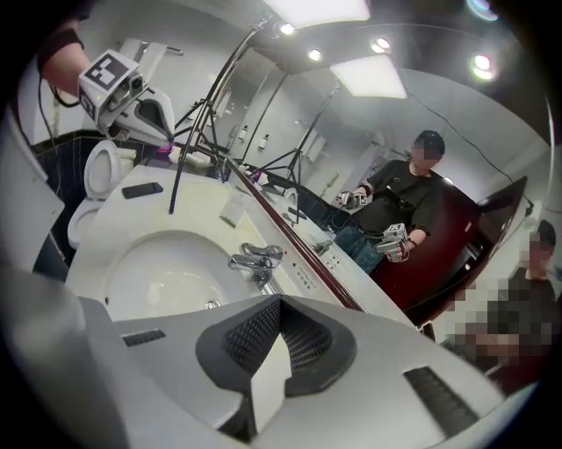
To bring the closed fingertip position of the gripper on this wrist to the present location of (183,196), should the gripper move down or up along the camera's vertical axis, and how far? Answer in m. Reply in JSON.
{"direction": "up", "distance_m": 0.190}

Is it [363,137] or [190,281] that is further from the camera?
[363,137]

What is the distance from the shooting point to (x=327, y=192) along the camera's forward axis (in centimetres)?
182.4

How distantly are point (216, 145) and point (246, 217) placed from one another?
0.452 meters

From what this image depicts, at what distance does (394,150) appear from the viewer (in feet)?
3.978

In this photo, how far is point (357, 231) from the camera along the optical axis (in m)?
0.897

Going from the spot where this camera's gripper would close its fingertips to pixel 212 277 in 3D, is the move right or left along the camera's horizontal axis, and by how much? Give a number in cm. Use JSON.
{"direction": "left", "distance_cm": 24.4}

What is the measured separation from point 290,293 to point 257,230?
30.1 centimetres

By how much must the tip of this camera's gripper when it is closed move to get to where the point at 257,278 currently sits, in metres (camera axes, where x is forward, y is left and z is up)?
(0.265, 0.067, -0.097)

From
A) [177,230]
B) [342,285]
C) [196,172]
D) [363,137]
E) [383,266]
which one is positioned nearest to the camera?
[342,285]

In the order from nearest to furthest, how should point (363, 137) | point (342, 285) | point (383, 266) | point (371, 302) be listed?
point (342, 285) < point (371, 302) < point (383, 266) < point (363, 137)

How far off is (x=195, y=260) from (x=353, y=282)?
0.712 metres

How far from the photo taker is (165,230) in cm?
32.8

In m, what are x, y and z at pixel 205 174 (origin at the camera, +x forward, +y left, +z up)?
(0.811, 0.537, 0.369)

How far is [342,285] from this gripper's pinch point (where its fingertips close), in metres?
0.273

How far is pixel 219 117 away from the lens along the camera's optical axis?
1.027 metres

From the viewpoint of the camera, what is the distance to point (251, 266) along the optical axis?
30.7cm

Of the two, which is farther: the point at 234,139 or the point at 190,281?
the point at 234,139

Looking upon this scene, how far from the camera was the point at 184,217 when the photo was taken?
1.355 feet

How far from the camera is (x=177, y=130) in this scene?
800 millimetres

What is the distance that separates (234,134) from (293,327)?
163.0 cm

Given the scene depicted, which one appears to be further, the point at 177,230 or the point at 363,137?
the point at 363,137

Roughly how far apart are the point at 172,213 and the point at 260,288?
1.309ft

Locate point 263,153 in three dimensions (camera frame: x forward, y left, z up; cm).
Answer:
(138.2, 21.6, 84.2)

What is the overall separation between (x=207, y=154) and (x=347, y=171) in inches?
65.41

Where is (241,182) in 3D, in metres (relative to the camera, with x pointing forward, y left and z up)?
(0.716, 0.239, 0.257)

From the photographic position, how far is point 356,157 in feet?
4.976
